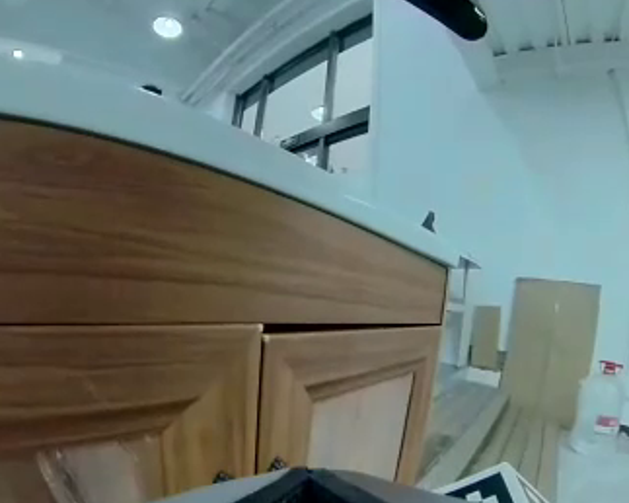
Looking at this photo, what's the depth of pixel (304, 367), in mm? about 173 mm
Looking at this photo, what's the depth of pixel (39, 275), in mm? about 81 mm
Looking at this photo, what's the depth of pixel (429, 71), in mm? about 2835 mm
Looking at this photo, what's the depth of pixel (310, 367), in mm? about 177 mm
Looking at this photo, what's the depth of pixel (166, 190), in mm? about 119 mm
Looking at this photo, what's the depth of pixel (232, 466), in mm? about 126 mm
Camera distance of pixel (191, 123), in mm? about 128 mm
